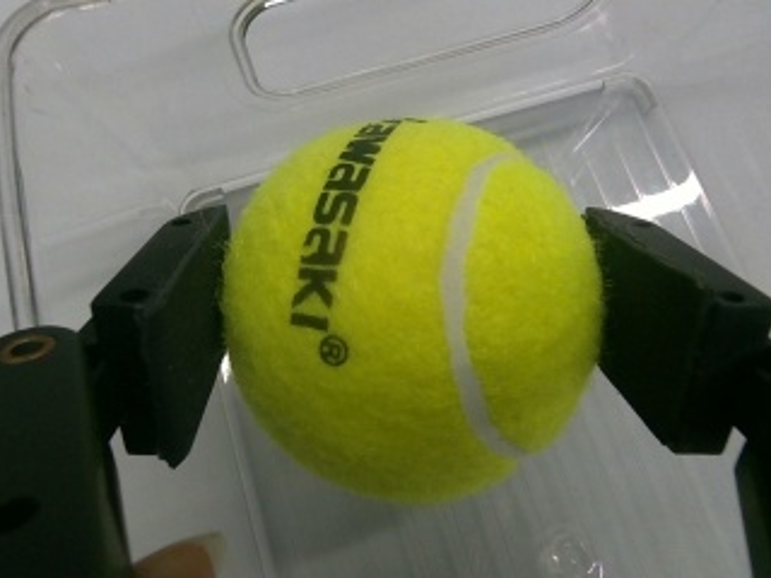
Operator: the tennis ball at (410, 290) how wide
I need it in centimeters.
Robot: Around 6.6 cm.
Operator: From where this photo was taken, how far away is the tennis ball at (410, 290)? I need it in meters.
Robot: Around 0.077 m.
